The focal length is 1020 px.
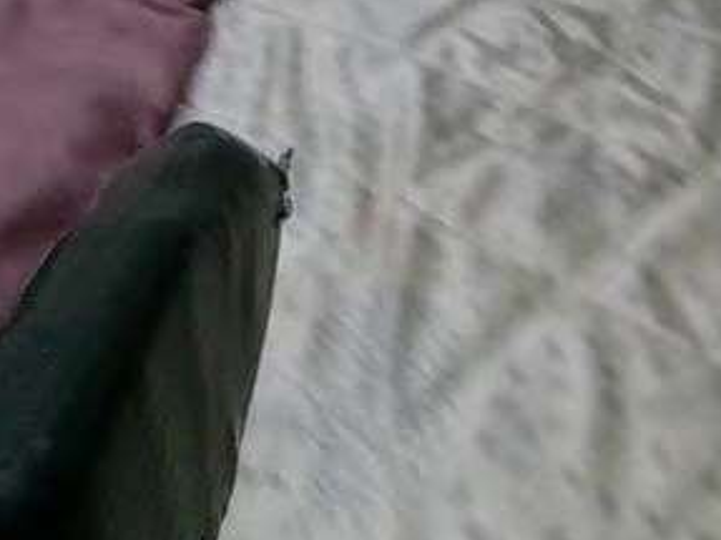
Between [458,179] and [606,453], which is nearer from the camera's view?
[606,453]

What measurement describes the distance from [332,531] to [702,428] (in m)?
0.130

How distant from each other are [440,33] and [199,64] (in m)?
0.141

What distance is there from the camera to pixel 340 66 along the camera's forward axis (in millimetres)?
571

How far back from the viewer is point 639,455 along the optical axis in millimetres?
351

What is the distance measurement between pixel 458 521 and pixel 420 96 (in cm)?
25.4

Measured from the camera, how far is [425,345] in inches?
16.07

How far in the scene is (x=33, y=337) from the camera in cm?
6.8

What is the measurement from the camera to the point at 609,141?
476 millimetres

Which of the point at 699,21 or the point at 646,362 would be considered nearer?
the point at 646,362

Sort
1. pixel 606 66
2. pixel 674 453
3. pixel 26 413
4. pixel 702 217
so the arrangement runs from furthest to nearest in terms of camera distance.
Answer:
pixel 606 66
pixel 702 217
pixel 674 453
pixel 26 413

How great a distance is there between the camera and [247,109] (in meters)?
0.559

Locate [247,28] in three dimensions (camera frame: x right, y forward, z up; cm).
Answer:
(-6.9, 62.7, 14.7)

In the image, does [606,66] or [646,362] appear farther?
[606,66]

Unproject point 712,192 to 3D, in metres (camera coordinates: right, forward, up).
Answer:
(0.155, 0.437, 0.033)

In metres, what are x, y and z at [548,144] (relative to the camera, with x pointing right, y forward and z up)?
(0.091, 0.485, 0.060)

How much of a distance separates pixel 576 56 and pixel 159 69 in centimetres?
22.9

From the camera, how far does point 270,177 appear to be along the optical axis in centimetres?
10.4

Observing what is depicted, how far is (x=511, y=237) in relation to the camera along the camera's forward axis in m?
0.444

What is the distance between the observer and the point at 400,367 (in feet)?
1.321

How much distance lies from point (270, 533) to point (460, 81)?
10.59 inches

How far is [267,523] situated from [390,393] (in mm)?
64

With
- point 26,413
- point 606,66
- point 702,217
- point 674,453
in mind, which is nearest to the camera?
point 26,413
